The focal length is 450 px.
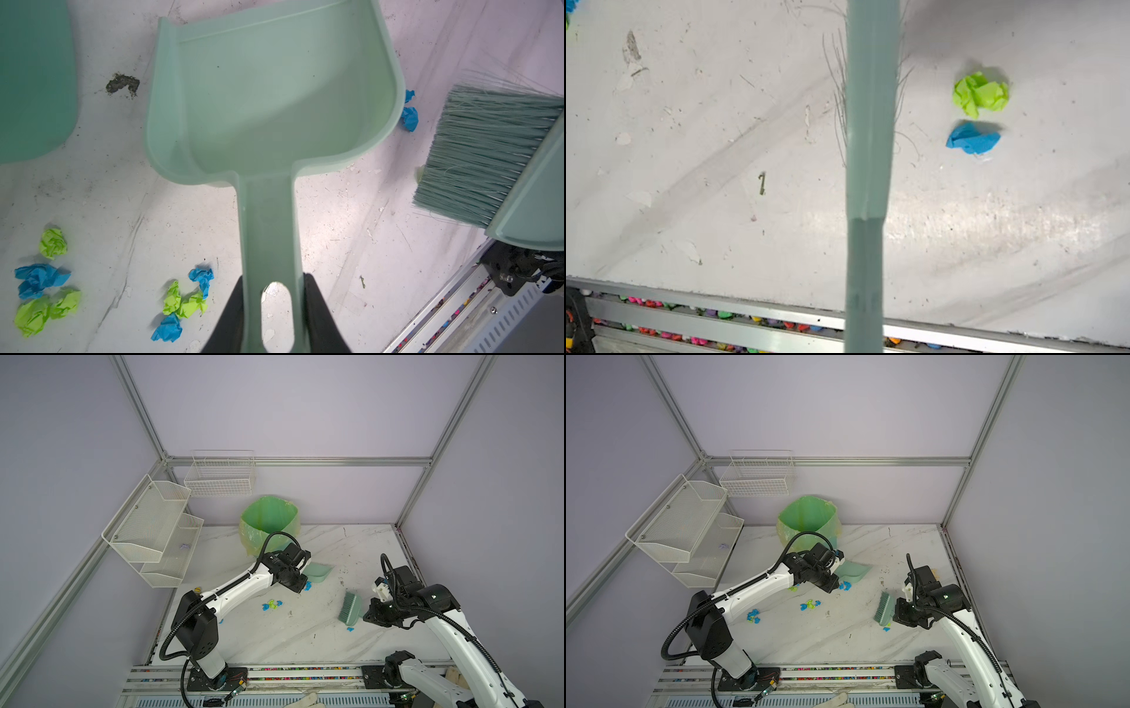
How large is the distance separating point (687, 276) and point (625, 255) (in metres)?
0.07

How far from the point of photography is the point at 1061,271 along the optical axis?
0.24 m

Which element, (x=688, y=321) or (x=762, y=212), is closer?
(x=762, y=212)

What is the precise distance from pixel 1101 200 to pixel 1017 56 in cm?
8.0

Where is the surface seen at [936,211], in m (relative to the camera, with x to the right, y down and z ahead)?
(0.052, 0.019, 0.262)

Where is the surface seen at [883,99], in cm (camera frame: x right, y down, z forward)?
(0.7, -1.4, 8.6)

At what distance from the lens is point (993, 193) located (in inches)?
9.62

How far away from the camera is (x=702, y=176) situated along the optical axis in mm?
334

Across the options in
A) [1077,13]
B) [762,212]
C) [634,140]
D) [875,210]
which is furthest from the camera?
[634,140]

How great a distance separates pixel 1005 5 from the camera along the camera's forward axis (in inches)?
8.60

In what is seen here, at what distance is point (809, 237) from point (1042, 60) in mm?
176

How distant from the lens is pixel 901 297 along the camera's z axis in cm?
28.8

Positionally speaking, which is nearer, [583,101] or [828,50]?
[828,50]

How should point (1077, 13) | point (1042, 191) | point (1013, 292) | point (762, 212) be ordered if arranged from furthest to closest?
point (762, 212)
point (1013, 292)
point (1042, 191)
point (1077, 13)

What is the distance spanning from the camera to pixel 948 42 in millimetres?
234

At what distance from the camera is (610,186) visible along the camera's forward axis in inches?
15.06

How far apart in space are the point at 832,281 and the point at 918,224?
0.254 ft

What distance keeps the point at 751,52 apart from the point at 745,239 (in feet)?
0.42

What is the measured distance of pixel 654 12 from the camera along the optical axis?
311mm

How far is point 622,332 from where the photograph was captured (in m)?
0.44

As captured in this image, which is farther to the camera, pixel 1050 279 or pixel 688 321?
pixel 688 321

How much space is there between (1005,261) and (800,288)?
0.14 m

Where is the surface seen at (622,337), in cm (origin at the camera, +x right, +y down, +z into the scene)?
(-22.4, 15.0, 44.4)
